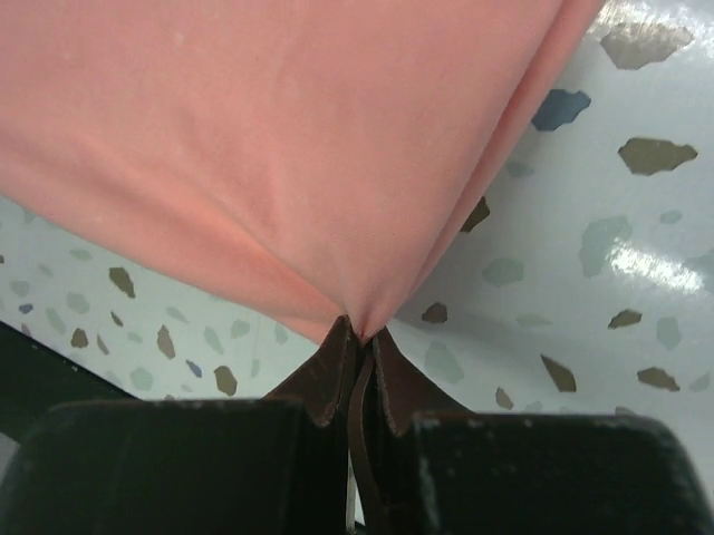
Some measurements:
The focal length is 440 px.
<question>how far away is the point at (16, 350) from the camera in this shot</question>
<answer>The point at (16, 350) sits about 29.8 centimeters away.</answer>
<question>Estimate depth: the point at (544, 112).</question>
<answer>About 13.3 centimeters.</answer>
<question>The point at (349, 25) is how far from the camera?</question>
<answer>Roughly 12.3 centimeters.</answer>
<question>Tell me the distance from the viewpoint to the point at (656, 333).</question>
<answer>Somewhere near 14.4 centimeters.</answer>
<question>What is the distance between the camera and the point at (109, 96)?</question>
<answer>I'd estimate 15.8 centimeters.</answer>
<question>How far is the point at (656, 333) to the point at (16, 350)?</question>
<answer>Straight line: 37.2 centimeters.</answer>
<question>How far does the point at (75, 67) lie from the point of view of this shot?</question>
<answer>That's 16.0 centimeters.</answer>
